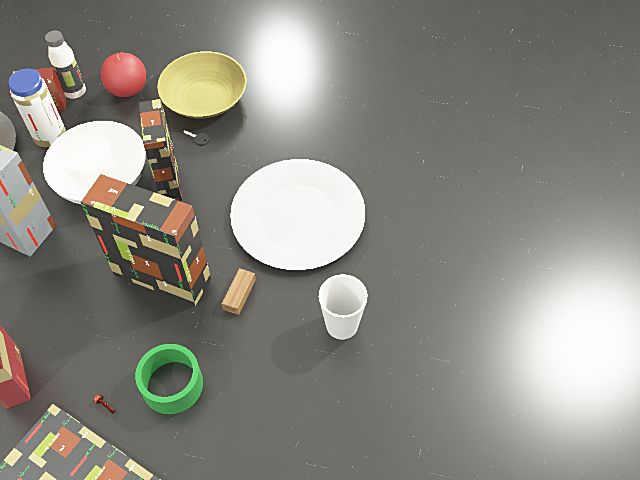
What depth would a depth sensor at the camera report for the block at pixel (238, 291) (feet)? Number only.
4.1

From where the camera sits, does the box at pixel (148, 238) lie nearer than the bowl at pixel (93, 158)?
Yes.

2 ft — is the cup at pixel (342, 302) closer than that to the camera?
No.

distance the cup at pixel (342, 302) and the box at pixel (148, 238)
Use feet. Number only.
1.0

Camera-to-surface at (202, 141) range (feet)? Number only.
4.7

How much is the distance from the bowl at pixel (93, 158) to the block at pixel (238, 291) (feet)? Number only.
1.3

